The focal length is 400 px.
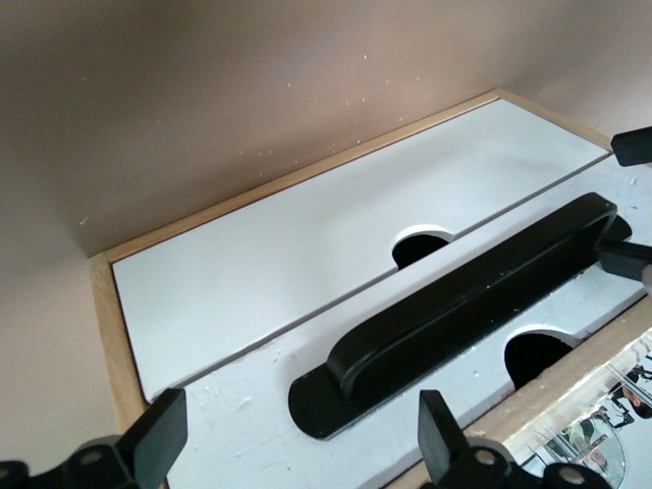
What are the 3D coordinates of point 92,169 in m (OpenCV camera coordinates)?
(-0.128, -0.043, 0.211)

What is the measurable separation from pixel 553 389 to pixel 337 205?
162 mm

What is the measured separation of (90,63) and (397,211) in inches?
7.30

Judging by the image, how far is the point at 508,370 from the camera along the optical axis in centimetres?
19.0

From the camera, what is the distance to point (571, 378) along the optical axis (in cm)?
17.8

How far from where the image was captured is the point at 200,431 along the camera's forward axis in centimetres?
17.4

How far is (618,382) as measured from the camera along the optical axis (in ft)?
0.665

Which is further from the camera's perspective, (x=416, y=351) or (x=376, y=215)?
(x=376, y=215)

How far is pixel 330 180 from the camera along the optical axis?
0.287 meters

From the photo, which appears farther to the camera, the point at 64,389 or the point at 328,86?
the point at 64,389

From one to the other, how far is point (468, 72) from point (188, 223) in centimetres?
24.6

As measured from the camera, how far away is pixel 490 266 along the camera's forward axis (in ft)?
0.646

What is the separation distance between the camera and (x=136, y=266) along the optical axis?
247 millimetres

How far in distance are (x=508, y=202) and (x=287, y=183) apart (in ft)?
0.491

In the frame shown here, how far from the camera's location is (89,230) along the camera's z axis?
9.12 inches

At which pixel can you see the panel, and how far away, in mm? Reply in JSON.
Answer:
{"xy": [245, 418], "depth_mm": 177}

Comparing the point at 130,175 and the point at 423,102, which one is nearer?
the point at 130,175

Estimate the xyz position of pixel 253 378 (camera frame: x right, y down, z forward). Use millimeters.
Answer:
(-37, 62, 190)
